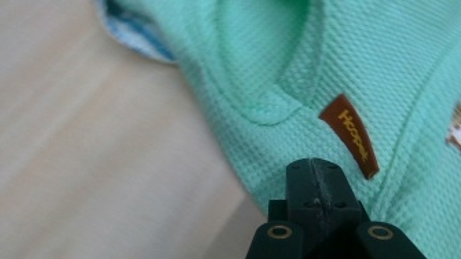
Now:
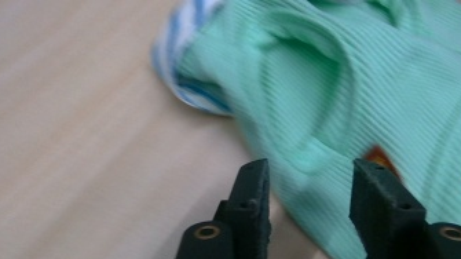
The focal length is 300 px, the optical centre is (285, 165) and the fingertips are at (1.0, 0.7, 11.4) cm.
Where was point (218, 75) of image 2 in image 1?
[156, 9]
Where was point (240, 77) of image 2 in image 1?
[184, 14]
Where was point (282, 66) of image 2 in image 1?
[243, 2]
